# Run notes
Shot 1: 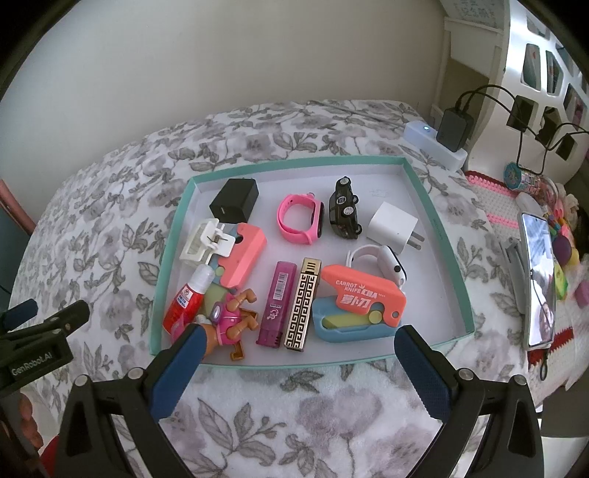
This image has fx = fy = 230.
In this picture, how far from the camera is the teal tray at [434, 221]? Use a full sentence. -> The teal tray at [434, 221] appears at a camera distance of 21cm.
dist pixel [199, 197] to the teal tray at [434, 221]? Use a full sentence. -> Pixel [199, 197] and the teal tray at [434, 221] sit about 30cm from each other.
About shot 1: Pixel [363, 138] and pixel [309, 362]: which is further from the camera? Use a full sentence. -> Measured from the camera, the farther of pixel [363, 138] and pixel [309, 362] is pixel [363, 138].
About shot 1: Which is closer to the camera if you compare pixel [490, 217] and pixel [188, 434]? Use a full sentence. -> Between pixel [490, 217] and pixel [188, 434], the one that comes first in depth is pixel [188, 434].
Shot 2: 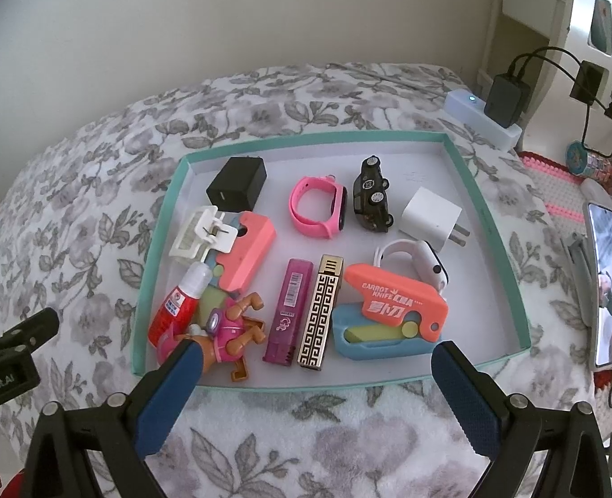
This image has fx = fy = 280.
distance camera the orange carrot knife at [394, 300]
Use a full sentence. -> The orange carrot knife at [394, 300] has a depth from the camera of 16cm.
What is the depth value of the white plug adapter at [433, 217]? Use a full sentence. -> Measured from the camera, the white plug adapter at [433, 217] is 20cm away.
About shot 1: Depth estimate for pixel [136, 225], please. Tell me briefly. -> Along the camera's viewing axis, pixel [136, 225] is 28cm out.
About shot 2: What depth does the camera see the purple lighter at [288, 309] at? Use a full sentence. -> The camera is separated from the purple lighter at [288, 309] by 19cm.
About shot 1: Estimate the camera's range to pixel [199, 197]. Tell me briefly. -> The distance between the lens and pixel [199, 197] is 29cm.
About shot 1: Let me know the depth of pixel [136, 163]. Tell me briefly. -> The depth of pixel [136, 163] is 38cm.
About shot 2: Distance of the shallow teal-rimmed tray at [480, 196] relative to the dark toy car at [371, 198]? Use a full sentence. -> The segment joining the dark toy car at [371, 198] and the shallow teal-rimmed tray at [480, 196] has a length of 10cm.
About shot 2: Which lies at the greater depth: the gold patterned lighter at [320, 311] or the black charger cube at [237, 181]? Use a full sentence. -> In terms of distance to the camera, between the gold patterned lighter at [320, 311] and the black charger cube at [237, 181] the larger belongs to the black charger cube.
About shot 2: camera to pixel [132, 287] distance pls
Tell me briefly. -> The estimated depth of pixel [132, 287] from the camera is 23cm.
